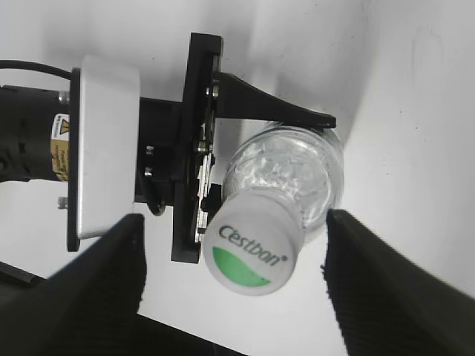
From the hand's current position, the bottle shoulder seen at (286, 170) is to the right.
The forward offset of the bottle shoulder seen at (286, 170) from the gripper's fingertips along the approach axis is 5.0 centimeters.
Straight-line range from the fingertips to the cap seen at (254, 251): 0.8 centimeters.
